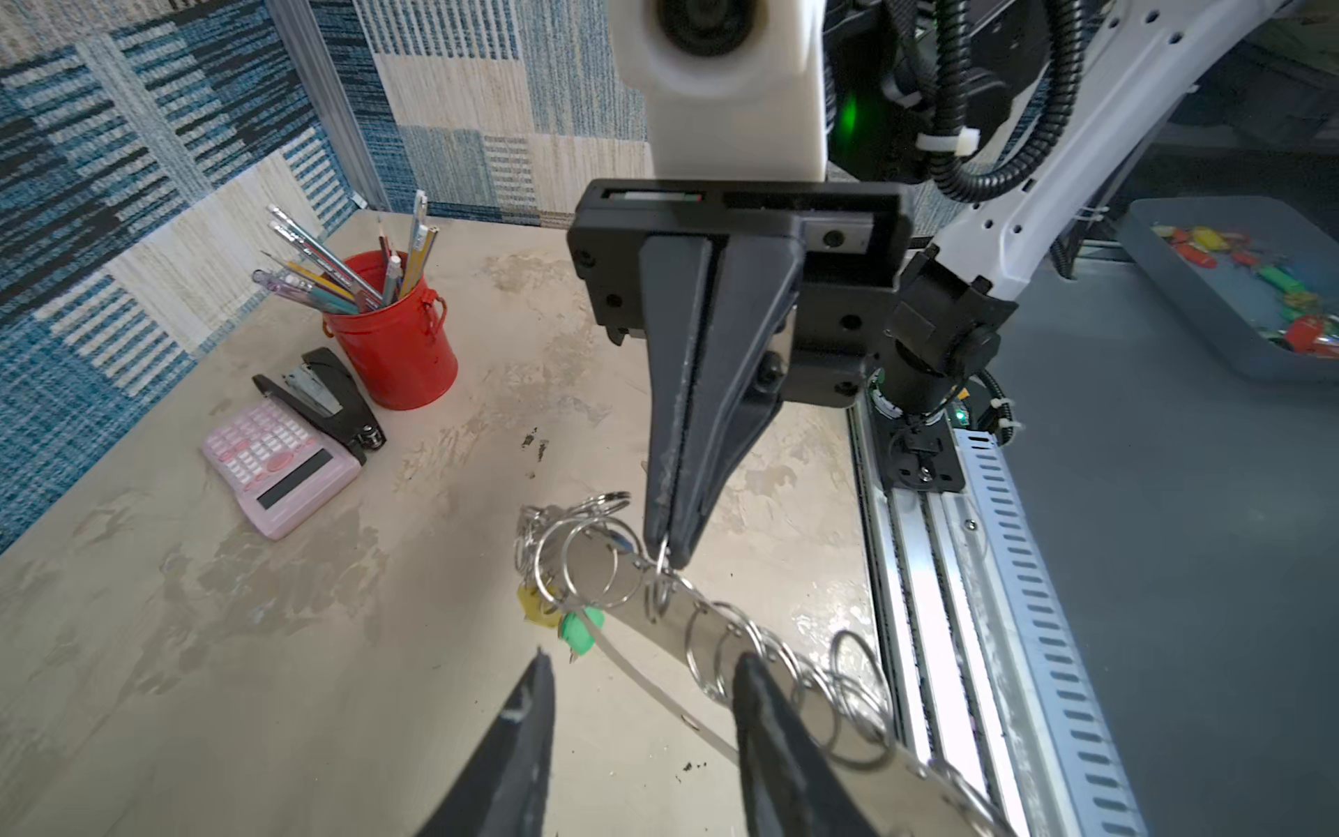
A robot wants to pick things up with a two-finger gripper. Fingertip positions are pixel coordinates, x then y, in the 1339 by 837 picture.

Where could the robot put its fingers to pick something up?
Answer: [[248, 311], [341, 286]]

